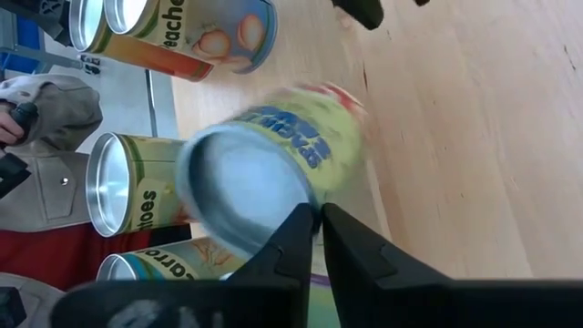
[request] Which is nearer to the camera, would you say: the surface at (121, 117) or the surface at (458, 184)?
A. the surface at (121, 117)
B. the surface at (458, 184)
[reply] B
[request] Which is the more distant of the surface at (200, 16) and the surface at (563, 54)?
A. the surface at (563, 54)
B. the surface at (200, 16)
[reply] A
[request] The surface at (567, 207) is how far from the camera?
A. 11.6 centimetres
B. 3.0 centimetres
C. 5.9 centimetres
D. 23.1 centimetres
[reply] D
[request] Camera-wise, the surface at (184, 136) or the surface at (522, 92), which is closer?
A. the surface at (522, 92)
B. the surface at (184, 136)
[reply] A
